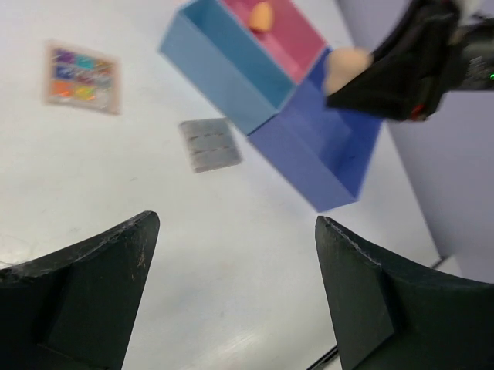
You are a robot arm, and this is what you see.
> Position of the grey palette w.r.t. the fingertips, camera axes x right, y down, z forward, in cm.
(-3.7, -6.4, 23.8)
> Estimate the position of the tan egg-shaped sponge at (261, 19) with respect to the gripper's fingertips: three numbers x, y, z in cm, camera axes x right, y down, z forward.
(2.9, -28.3, 32.7)
